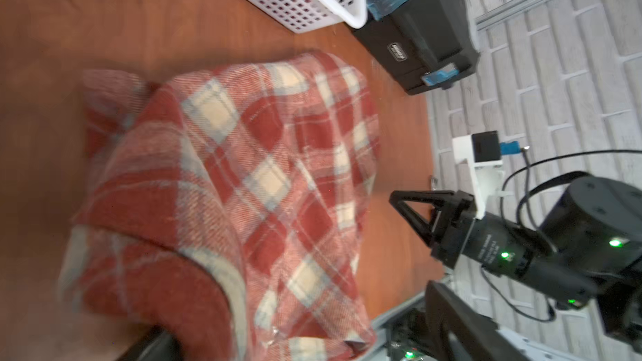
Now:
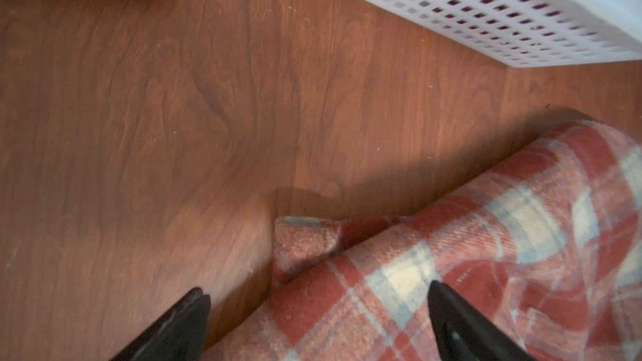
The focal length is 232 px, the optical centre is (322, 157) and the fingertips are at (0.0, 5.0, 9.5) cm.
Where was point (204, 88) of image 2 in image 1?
out of view
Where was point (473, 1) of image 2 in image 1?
out of view
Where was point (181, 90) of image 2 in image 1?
out of view
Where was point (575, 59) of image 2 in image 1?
[315, 23]
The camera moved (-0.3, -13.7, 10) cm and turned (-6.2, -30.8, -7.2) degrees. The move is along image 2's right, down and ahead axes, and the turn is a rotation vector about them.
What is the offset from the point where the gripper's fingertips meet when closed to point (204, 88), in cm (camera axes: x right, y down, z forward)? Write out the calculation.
In image 1: out of view, so can't triangulate
Depth ≈ 14.5 cm
Right of the camera ≈ -7.4 cm
Down from the camera ≈ -4.1 cm
From the fingertips = (right, down, depth) - fingertips = (-7.4, -4.1, 14.5) - (0.0, 5.0, 9.5) = (-7.4, -9.1, 5.0) cm
If I closed now, would that point be between the fingertips? no
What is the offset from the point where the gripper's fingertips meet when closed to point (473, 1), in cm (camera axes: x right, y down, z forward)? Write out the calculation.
In image 1: out of view, so can't triangulate
Depth ≈ 13.3 cm
Right of the camera ≈ 8.7 cm
Down from the camera ≈ -8.4 cm
From the fingertips = (right, down, depth) - fingertips = (8.7, -8.4, 13.3) - (0.0, 5.0, 9.5) = (8.7, -13.4, 3.8) cm
If I closed now, would that point be between the fingertips? no
